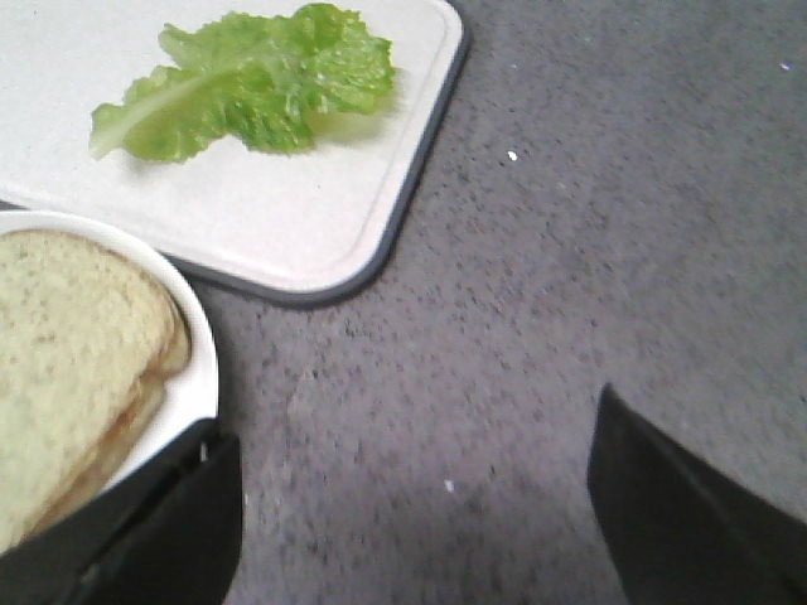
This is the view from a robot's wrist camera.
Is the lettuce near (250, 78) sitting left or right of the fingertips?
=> Left.
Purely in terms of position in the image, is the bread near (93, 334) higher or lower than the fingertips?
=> Higher.
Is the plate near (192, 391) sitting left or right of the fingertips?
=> Left.
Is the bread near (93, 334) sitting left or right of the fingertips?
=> Left.
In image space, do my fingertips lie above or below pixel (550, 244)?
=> Below.
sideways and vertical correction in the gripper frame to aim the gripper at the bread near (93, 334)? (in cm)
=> 12.4 centimetres left and 3.3 centimetres down.
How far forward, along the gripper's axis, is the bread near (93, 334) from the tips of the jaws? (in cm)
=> 12.5 centimetres.
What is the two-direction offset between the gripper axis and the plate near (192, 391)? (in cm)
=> 8.6 centimetres left and 5.4 centimetres down.
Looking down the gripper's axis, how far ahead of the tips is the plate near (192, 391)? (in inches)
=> 4.6 inches.
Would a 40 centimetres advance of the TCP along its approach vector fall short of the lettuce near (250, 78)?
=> No.
